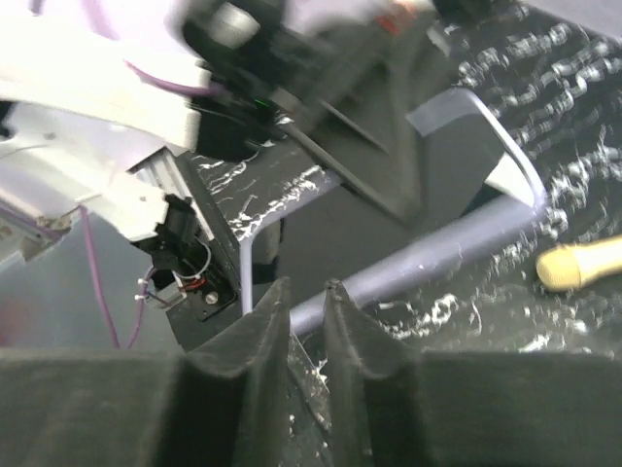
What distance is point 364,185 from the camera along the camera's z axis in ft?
0.603

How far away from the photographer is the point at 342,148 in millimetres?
199

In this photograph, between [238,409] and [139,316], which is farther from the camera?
[139,316]

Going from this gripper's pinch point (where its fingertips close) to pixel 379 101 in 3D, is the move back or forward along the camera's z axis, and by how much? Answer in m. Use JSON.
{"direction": "forward", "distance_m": 0.049}

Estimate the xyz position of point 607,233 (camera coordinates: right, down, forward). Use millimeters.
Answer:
(378, -6, 481)

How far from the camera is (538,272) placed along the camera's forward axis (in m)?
0.461

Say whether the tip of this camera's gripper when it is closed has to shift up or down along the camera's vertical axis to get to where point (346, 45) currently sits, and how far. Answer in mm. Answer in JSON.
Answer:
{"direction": "up", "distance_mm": 128}

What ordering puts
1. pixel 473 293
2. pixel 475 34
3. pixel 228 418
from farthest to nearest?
pixel 475 34 > pixel 473 293 > pixel 228 418

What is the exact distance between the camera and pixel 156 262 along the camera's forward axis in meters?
0.540

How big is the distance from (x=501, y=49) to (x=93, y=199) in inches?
28.10

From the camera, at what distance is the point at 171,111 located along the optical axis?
0.987ft

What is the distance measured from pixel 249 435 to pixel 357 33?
21.2cm

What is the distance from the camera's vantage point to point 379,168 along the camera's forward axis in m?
0.183

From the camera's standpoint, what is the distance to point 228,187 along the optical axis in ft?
2.287

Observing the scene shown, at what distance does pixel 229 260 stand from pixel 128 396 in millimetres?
597

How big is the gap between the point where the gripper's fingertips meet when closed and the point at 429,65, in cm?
15.7

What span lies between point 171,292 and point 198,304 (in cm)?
6.2

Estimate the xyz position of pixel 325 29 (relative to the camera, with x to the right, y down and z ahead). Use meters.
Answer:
(0.008, -0.128, 0.234)

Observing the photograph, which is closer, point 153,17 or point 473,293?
point 473,293

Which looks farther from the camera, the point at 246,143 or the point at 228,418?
the point at 246,143

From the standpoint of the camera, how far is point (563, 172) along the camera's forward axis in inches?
21.17

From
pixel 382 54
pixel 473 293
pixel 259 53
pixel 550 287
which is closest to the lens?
pixel 382 54

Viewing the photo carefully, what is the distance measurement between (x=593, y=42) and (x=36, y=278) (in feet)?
3.555

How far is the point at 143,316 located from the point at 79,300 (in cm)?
14.8

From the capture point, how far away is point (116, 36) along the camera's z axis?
608 millimetres

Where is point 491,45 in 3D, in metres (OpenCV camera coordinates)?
(0.333, -0.355, 0.698)

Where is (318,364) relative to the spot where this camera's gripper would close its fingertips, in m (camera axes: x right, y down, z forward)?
(0.010, 0.146, 0.348)
